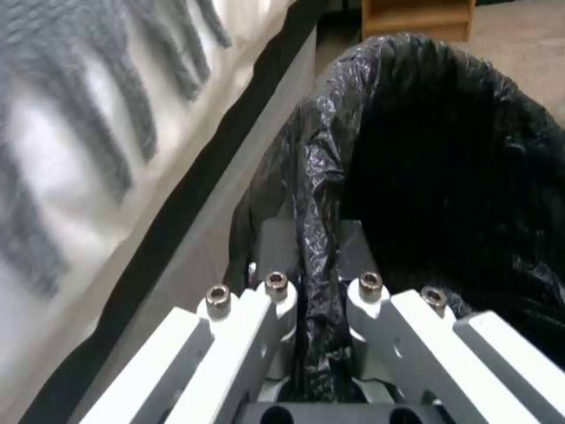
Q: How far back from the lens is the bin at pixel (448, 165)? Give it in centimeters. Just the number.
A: 18.7
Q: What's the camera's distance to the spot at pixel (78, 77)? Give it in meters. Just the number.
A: 0.196
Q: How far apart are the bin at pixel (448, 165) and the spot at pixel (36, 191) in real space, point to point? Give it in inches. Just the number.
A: 10.2
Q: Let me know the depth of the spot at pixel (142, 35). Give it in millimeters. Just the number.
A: 243
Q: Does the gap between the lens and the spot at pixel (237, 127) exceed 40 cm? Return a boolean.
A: true
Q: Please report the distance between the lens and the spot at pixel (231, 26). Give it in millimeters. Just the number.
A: 373
